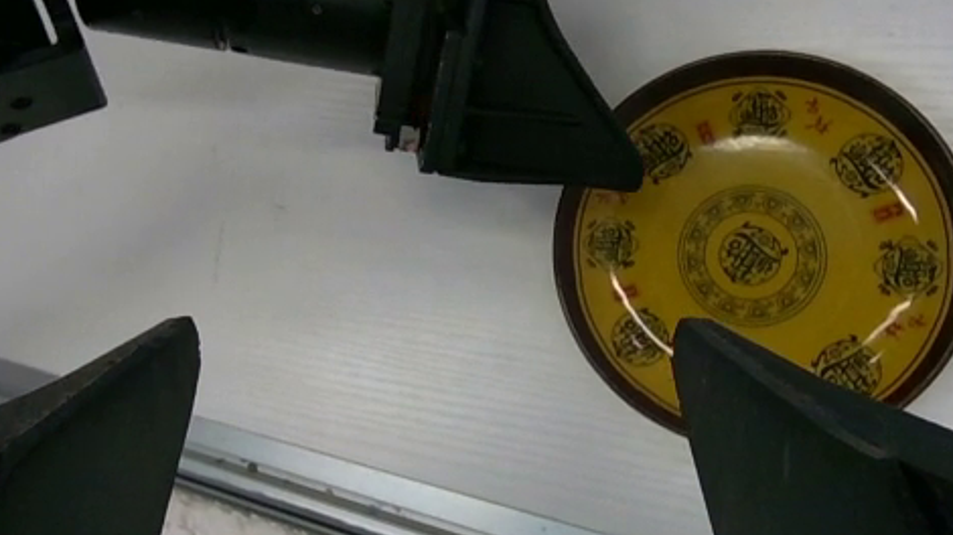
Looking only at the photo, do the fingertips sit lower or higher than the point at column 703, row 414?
Higher.
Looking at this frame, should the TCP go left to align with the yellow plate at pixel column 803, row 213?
No.
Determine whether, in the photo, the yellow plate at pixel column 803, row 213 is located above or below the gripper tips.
Above.
